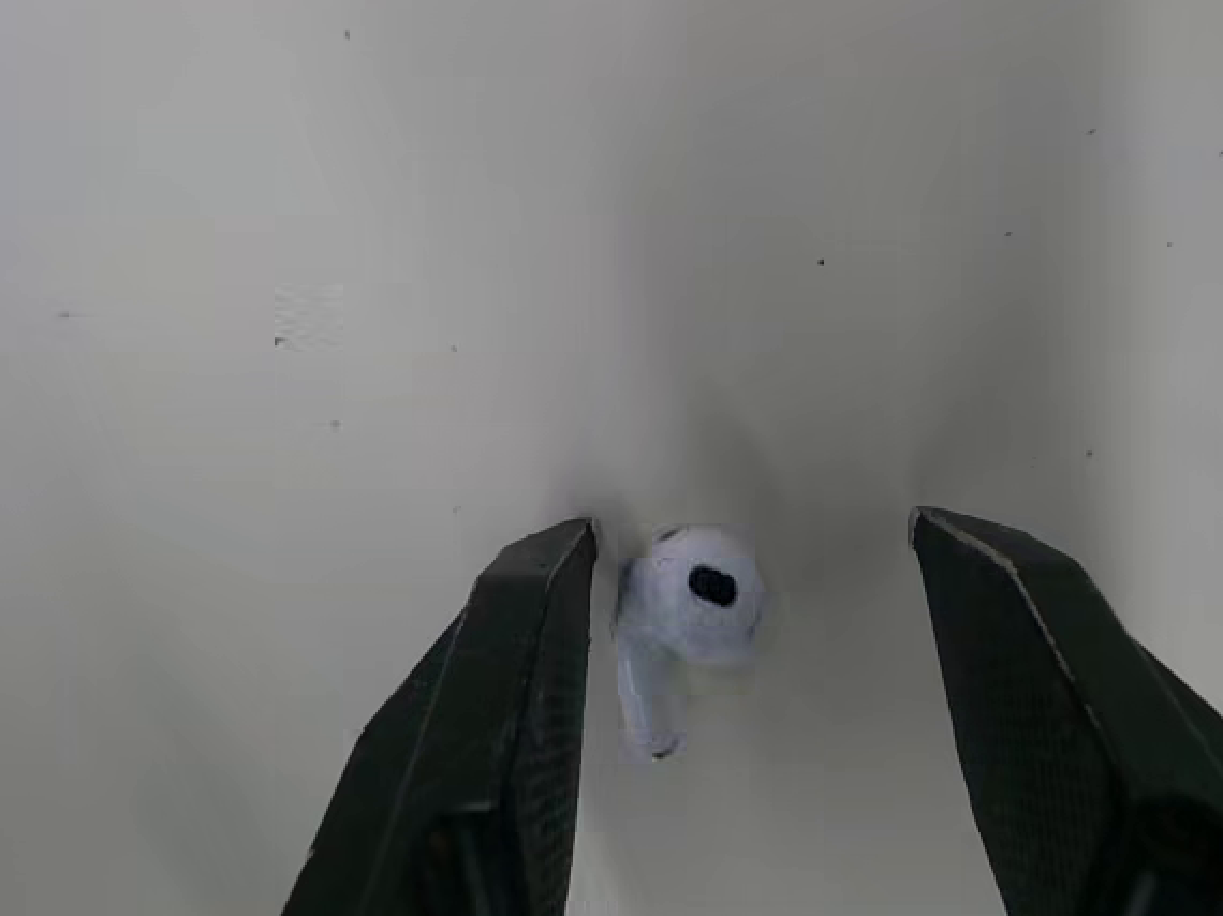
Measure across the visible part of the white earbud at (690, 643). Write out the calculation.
Actual size ≈ 1.7 cm
Endpoints: (617, 636), (754, 650)
Size in the image = sqrt((754 - 617)^2 + (650 - 636)^2) = 138 px
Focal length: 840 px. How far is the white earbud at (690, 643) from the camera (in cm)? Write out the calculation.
Depth = focal length * actual size / size in the image = 840 * 1.7 / 138 = 10.3 cm
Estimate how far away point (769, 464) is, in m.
0.102
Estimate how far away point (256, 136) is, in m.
0.089
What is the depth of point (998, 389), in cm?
10.1
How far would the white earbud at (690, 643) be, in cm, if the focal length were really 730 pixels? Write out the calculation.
Depth = focal length * actual size / size in the image = 730 * 1.7 / 138 = 9.0 cm
